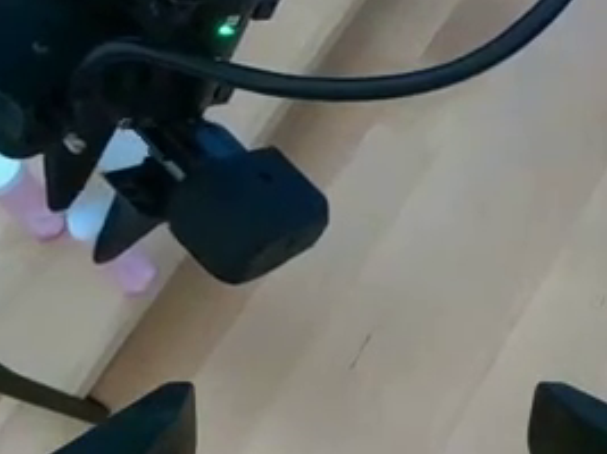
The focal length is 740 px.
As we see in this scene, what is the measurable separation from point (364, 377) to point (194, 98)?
0.19 metres

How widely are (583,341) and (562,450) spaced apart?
0.33m

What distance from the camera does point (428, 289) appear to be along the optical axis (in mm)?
429

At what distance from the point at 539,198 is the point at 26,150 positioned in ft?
1.01

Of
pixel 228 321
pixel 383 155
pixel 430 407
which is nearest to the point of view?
pixel 430 407

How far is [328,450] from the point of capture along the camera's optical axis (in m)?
0.39

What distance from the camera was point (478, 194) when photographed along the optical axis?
1.492 feet

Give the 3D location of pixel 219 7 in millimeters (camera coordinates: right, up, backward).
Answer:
(-30, 76, -265)

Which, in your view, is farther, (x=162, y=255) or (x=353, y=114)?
(x=353, y=114)

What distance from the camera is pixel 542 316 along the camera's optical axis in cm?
41.2

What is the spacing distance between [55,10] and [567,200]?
0.31 metres

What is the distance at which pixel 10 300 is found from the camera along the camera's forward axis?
41.1 centimetres

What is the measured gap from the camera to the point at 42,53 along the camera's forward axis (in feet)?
0.82

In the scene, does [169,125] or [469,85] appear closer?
[169,125]

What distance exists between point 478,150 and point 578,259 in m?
0.09

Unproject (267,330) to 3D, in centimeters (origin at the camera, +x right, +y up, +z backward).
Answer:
(-2.2, -6.1, -43.0)

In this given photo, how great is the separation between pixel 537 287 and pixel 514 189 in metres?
0.07

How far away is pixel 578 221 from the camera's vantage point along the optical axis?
43.7 cm

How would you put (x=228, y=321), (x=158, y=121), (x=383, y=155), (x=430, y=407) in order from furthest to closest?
(x=383, y=155) → (x=228, y=321) → (x=430, y=407) → (x=158, y=121)

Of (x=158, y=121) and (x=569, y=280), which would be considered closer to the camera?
(x=158, y=121)

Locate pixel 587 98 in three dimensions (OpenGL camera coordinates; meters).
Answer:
(0.180, 0.080, -0.477)

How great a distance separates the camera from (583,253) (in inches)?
16.80

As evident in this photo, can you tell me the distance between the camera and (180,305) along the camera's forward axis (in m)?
0.45
